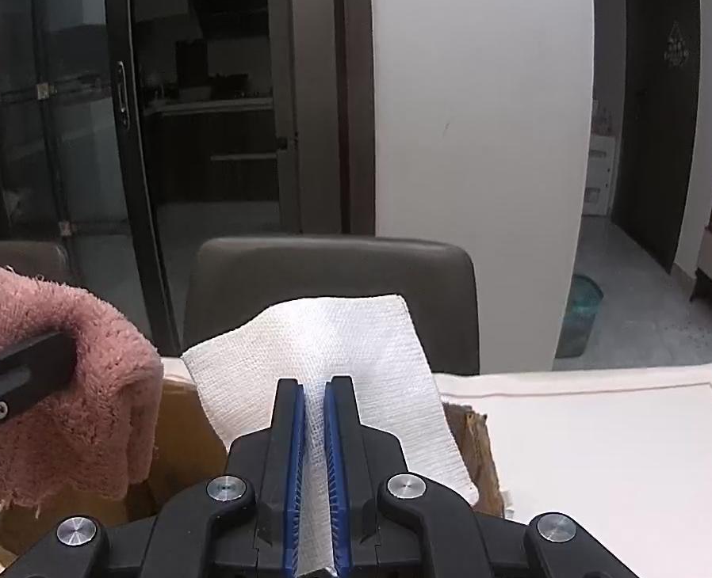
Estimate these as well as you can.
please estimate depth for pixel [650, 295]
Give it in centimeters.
220.3 cm
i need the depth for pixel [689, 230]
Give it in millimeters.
2193 mm
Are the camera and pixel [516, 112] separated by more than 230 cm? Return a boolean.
False
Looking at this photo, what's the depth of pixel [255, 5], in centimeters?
291.3 cm
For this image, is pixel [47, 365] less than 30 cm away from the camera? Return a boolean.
True
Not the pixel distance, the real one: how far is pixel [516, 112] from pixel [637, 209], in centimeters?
219.6 cm
